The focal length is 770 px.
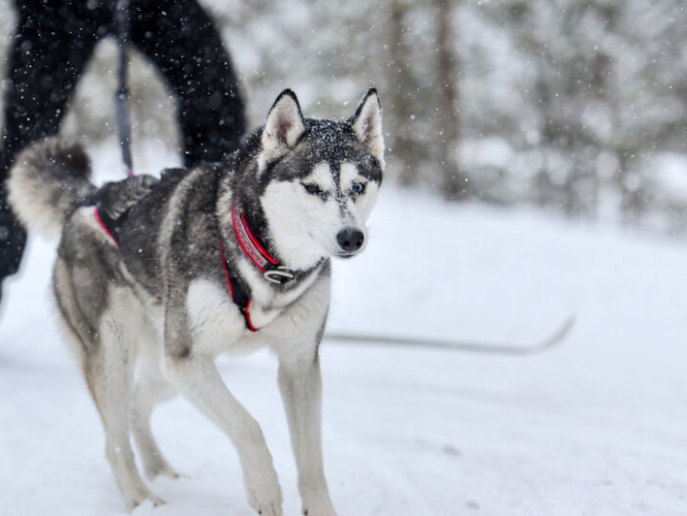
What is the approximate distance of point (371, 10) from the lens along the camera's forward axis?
45.4 ft

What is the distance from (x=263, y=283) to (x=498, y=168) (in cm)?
1984

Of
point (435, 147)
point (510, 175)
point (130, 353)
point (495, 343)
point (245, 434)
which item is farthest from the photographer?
point (510, 175)

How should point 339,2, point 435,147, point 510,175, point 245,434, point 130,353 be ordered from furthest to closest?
point 510,175 → point 435,147 → point 339,2 → point 130,353 → point 245,434

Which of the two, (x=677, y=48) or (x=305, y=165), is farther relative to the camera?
(x=677, y=48)

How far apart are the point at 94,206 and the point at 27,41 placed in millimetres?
910

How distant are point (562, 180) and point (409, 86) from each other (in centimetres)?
1190

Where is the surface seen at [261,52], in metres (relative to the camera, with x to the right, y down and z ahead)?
(-1.51, -3.76, 14.10)

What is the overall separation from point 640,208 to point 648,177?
13.4 ft

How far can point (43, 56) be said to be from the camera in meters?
3.42

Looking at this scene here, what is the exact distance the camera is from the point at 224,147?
367cm

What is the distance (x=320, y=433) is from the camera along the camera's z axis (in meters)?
2.59

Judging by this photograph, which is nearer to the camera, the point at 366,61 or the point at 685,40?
the point at 366,61

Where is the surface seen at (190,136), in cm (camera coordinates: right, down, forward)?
(-74, -59, 370)

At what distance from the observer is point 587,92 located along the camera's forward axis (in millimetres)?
22670

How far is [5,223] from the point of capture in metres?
3.87

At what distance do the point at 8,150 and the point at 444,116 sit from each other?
436 inches

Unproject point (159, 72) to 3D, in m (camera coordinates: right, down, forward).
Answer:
(-0.87, -0.87, 3.60)

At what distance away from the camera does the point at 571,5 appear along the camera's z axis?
55.8 feet

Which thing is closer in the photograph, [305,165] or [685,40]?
[305,165]

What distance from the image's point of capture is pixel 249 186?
252cm

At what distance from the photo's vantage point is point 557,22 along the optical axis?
17953 mm

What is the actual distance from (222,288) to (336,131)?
625mm
